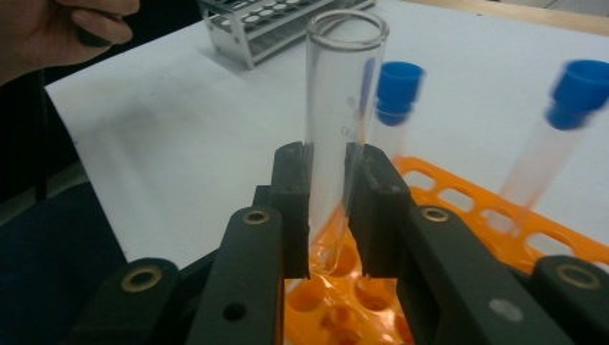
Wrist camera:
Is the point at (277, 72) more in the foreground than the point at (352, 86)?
no

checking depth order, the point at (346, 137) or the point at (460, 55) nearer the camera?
point at (346, 137)

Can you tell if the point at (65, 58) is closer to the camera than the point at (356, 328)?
no

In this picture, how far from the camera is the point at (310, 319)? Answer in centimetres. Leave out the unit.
13.4

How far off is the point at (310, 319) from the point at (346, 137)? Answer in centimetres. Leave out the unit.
9.3

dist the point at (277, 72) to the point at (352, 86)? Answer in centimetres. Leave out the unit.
34.2

